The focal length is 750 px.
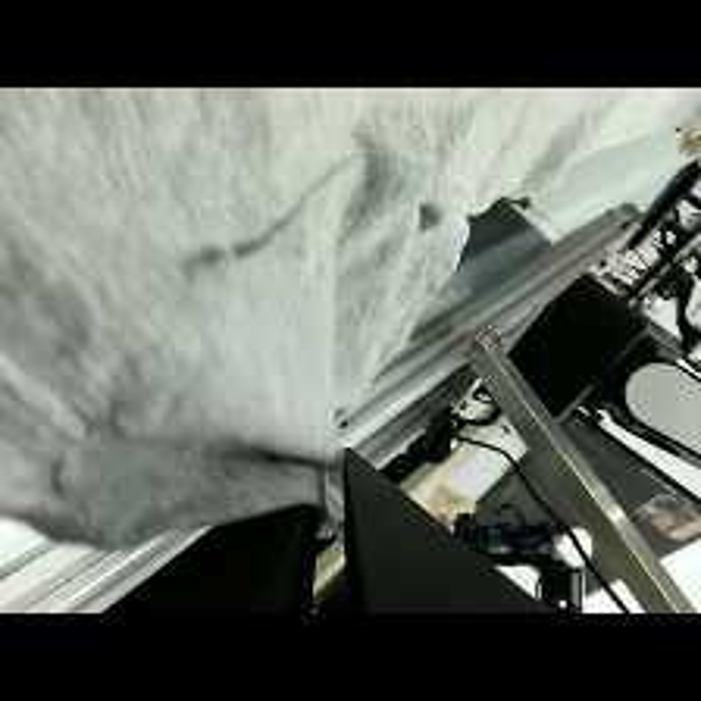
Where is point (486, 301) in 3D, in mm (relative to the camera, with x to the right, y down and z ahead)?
(109, -41, 512)

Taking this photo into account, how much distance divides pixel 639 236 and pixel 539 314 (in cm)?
50.4

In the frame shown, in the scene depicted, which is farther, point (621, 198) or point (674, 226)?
point (674, 226)

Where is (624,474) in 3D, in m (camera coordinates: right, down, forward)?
(0.626, 0.235, 1.581)

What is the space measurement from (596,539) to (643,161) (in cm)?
34.2

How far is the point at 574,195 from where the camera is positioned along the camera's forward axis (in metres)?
0.52

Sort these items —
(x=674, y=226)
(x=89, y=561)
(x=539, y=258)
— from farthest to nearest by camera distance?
1. (x=674, y=226)
2. (x=539, y=258)
3. (x=89, y=561)

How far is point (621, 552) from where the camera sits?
0.41 meters

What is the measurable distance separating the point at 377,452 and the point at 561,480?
16.7 cm

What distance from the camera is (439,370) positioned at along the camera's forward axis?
46.9 cm

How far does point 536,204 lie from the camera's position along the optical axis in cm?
47.0

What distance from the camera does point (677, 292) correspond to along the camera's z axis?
2.75 m

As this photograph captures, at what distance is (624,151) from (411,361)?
248 millimetres

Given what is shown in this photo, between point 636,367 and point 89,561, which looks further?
point 636,367

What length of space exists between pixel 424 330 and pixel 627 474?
1.27 m

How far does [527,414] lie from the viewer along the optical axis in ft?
1.54

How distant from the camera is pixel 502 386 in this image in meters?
0.48

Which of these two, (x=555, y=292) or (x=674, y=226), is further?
(x=674, y=226)

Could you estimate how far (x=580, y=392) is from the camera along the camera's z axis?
2.034 feet

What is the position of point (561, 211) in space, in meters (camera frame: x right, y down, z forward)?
(0.163, -0.105, 0.521)

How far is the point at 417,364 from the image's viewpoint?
46.0cm

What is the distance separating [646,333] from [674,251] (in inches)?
90.37

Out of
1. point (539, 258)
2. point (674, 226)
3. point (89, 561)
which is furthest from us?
point (674, 226)
